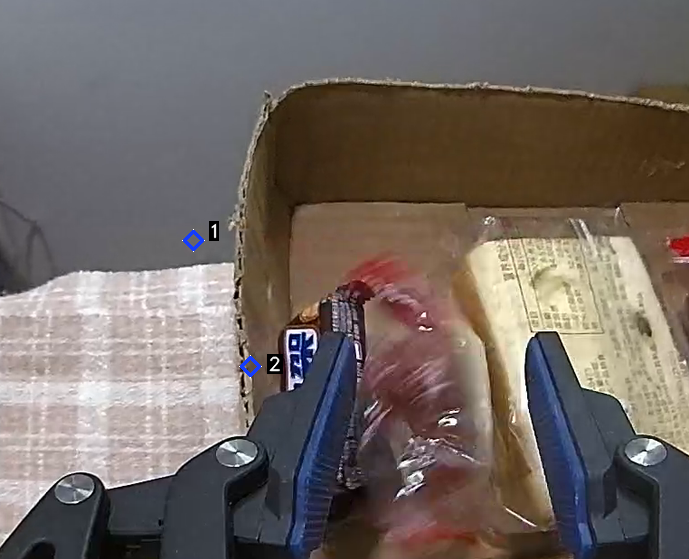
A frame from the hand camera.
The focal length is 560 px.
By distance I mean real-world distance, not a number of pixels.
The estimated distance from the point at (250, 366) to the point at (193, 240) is 73 centimeters.
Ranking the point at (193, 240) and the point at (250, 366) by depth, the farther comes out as the point at (193, 240).
